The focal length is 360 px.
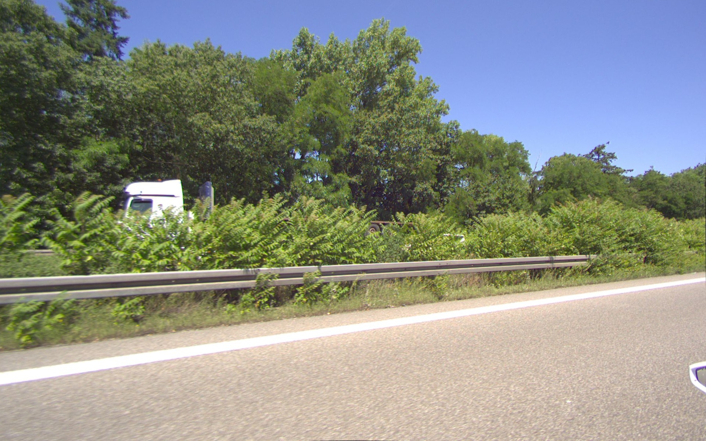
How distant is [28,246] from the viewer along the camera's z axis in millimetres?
5302

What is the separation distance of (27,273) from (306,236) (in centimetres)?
399

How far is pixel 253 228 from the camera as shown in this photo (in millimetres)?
6368

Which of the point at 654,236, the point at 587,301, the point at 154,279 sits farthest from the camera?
the point at 654,236

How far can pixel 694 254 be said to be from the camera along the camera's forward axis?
1455cm

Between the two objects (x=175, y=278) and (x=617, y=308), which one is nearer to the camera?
(x=175, y=278)

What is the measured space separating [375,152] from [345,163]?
24.5 feet

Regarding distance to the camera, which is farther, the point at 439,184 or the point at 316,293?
the point at 439,184

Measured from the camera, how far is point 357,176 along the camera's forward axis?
3726 centimetres

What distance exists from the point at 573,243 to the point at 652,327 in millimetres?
5951

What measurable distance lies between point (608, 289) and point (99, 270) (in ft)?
35.0

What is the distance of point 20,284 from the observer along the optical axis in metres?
4.42

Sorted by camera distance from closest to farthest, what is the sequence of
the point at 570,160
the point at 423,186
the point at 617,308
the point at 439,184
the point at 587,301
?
the point at 617,308
the point at 587,301
the point at 423,186
the point at 439,184
the point at 570,160

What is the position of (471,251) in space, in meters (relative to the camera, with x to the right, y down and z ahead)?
(3.24, 0.75, 10.13)

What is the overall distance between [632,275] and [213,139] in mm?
25724

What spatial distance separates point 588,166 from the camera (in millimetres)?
56555

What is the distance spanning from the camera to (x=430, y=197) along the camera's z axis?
126ft

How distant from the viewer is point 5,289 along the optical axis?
4.42 metres

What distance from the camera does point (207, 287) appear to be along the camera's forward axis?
222 inches

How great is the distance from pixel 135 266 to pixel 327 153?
107 ft

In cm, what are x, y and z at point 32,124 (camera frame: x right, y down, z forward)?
(-2112, -620, 2366)

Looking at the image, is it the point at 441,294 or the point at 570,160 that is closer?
the point at 441,294

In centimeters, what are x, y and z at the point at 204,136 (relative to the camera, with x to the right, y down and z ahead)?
(-1089, -602, 2616)
